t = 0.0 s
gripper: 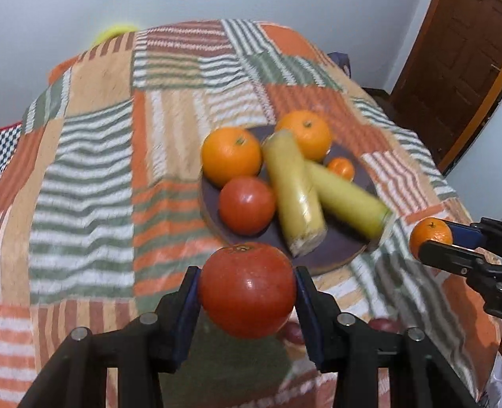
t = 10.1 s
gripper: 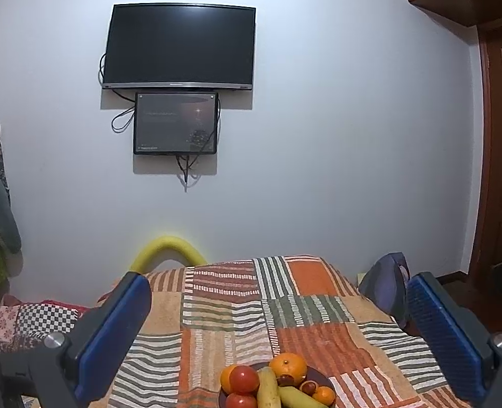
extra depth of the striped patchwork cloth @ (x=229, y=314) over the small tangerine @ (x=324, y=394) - 0.300m
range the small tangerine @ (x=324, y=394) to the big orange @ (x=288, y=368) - 0.082m
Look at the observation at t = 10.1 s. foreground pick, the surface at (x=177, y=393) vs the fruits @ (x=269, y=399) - the fruits @ (x=269, y=399)
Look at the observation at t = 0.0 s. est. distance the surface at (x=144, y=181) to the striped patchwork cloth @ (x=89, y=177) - 0.081m
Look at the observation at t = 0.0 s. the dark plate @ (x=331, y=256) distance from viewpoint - 0.207m
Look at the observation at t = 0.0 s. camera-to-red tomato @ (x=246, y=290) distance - 0.090m
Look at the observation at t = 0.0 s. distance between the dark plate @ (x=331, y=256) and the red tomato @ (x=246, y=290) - 0.140m
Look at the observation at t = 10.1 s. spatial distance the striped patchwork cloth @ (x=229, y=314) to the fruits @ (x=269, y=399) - 0.320m
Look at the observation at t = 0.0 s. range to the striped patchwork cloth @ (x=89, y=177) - 0.249m
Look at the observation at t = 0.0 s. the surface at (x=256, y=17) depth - 1.015m
